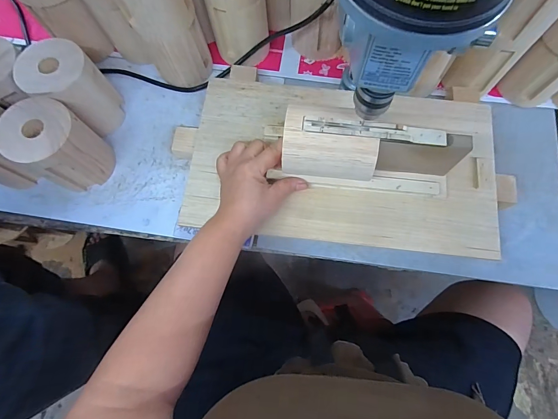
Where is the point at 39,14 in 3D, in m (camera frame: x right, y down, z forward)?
(-0.303, -0.249, 0.438)

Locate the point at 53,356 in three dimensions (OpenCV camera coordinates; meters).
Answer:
(-0.284, 0.186, 0.447)

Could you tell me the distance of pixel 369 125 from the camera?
0.337m

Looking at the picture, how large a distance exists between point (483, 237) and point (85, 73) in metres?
0.511

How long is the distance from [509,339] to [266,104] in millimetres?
501

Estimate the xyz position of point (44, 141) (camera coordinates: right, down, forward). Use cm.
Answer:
(-25.3, -7.4, 37.6)

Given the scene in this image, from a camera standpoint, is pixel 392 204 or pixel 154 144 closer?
pixel 392 204

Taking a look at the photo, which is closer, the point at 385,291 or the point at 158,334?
the point at 158,334

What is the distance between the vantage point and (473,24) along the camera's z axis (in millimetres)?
150

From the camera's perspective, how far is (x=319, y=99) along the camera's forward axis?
0.443 metres

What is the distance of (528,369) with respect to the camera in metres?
0.586

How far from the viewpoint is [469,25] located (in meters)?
0.150

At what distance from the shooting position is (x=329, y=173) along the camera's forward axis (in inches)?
14.11

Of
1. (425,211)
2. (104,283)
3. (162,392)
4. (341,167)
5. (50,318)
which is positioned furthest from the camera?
(104,283)

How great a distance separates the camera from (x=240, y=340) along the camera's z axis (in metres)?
0.464

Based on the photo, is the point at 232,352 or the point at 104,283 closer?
the point at 232,352

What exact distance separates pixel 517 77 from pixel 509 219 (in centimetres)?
19.4

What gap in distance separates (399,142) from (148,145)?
1.112 ft

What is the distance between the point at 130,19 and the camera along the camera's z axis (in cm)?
38.9

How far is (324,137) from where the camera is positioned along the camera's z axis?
339mm

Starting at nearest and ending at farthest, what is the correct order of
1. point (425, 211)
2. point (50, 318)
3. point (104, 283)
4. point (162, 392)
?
point (162, 392) < point (425, 211) < point (50, 318) < point (104, 283)

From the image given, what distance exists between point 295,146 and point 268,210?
8.1 centimetres

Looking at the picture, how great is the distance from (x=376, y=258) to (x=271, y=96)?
0.259 m
